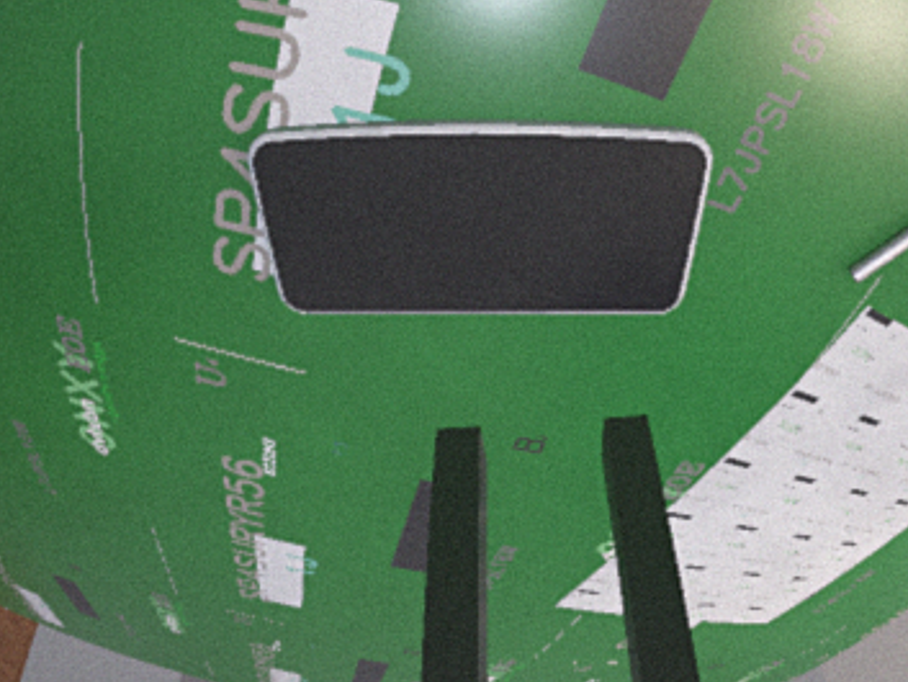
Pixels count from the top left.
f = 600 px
- To grab the phone located at [479, 214], do I steer left or right?
A. left
B. right
- A
- Along the gripper's axis, how far is the spot at [34, 158] ahead of the jaws?
A. 114 millimeters
B. 53 millimeters
- A
- How far ahead of the fingertips, along the approach axis, is the sheet of paper located at [829, 474]?
A. 107 millimeters
B. 29 millimeters
C. 203 millimeters
D. 56 millimeters
- A
- With 200 millimeters more along my pointing direction, would I still be short of the phone located at [479, 214]?
A. No
B. Yes
- A
- State whether the sheet of paper located at [829, 474] appears left or right of the gripper.
A. left
B. right
- B
- Where's the spot at [829, 322] relative to the claw, left or right?
A. right
B. left
- A
